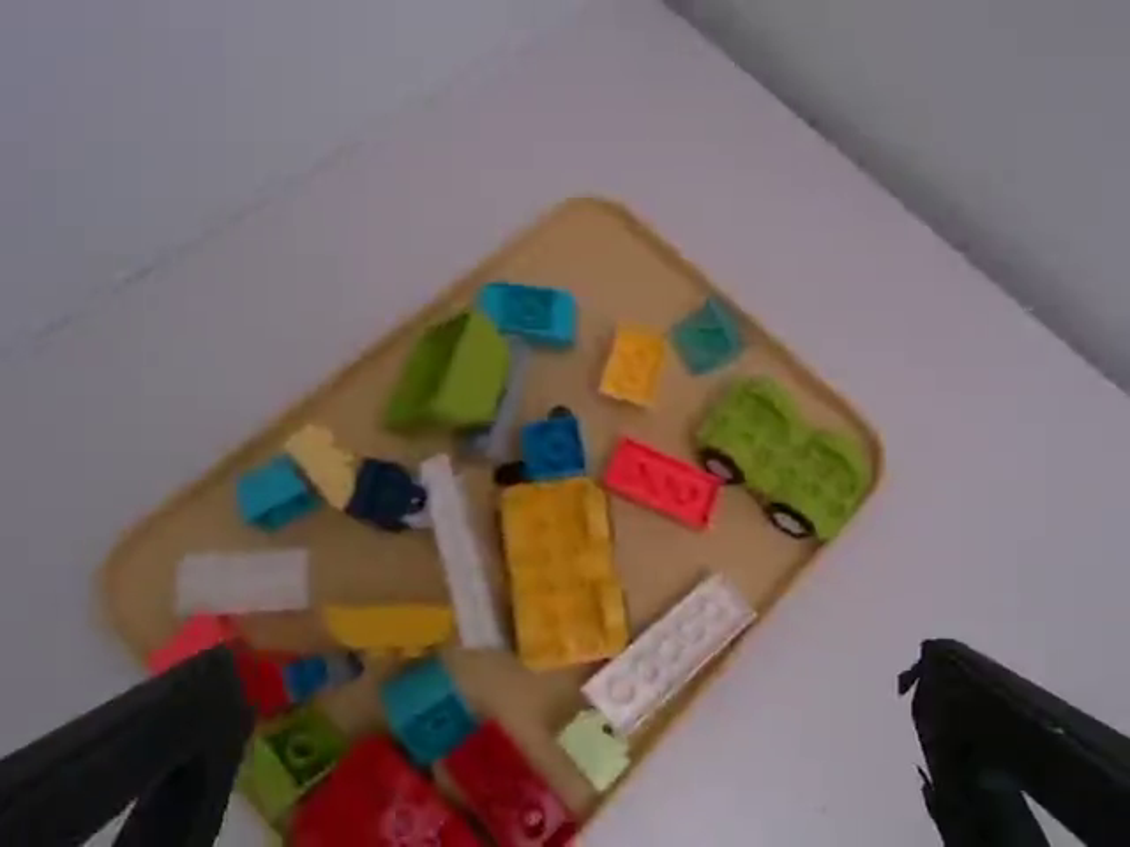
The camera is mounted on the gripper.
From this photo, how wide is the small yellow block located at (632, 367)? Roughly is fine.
approx. 3 cm
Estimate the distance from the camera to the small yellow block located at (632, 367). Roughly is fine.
approx. 40 cm
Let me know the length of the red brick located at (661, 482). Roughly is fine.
approx. 7 cm
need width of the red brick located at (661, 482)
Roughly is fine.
approx. 3 cm
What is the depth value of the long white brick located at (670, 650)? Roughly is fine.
approx. 36 cm
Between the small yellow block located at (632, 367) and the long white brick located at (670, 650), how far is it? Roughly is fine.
approx. 16 cm
